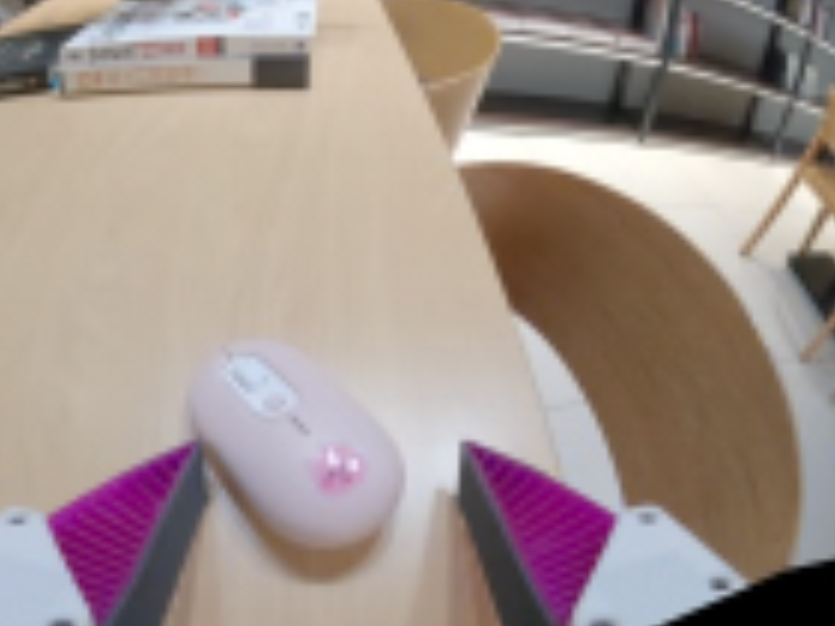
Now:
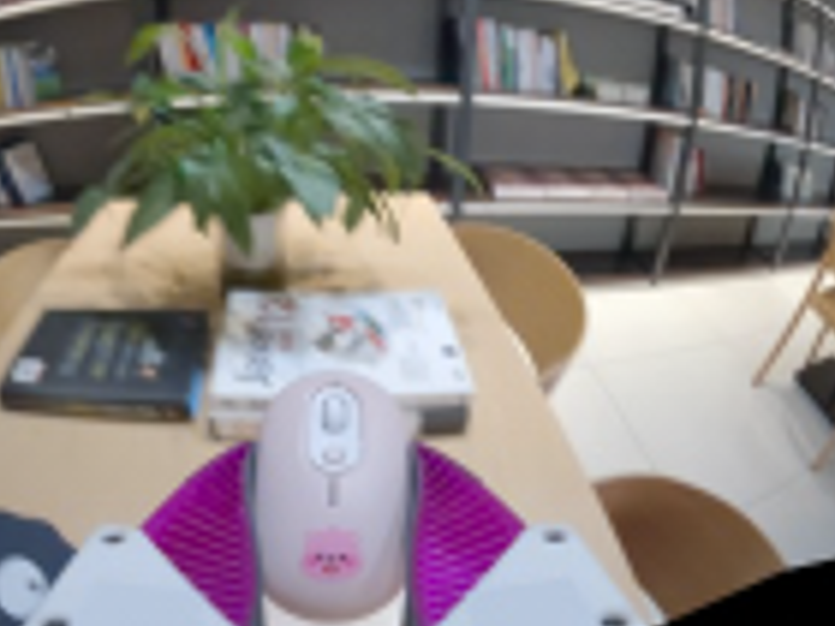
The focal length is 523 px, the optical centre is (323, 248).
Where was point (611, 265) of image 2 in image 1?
[598, 118]
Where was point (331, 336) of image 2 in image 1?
[191, 13]
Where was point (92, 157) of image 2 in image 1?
out of view
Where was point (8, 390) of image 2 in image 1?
out of view
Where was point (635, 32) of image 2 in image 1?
out of view
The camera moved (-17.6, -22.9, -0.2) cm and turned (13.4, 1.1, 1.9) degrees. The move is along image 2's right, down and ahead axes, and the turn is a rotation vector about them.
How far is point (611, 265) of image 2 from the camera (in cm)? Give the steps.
In image 1: (598, 118)
Lens distortion: too large to triangulate
Depth ≈ 232.6 cm
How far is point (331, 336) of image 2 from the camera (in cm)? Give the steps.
In image 1: (191, 13)
Lens distortion: too large to triangulate
Depth ≈ 58.3 cm
